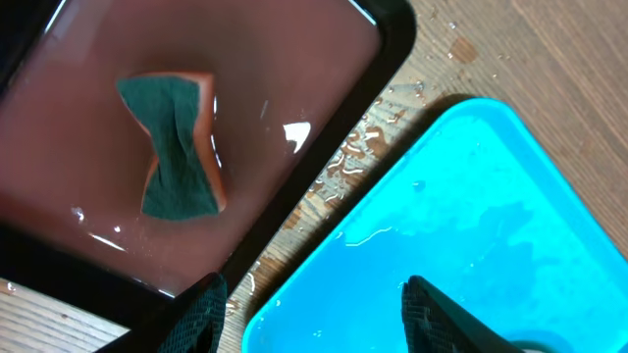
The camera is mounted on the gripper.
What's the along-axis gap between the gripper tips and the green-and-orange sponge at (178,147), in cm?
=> 11.2 centimeters along the approach axis.
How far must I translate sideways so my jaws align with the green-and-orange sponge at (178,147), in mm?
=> Something like 84 millimeters to the left.
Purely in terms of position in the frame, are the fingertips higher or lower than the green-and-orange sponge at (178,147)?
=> In the frame, the fingertips appear lower than the green-and-orange sponge at (178,147).
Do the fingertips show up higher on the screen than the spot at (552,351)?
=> Yes.
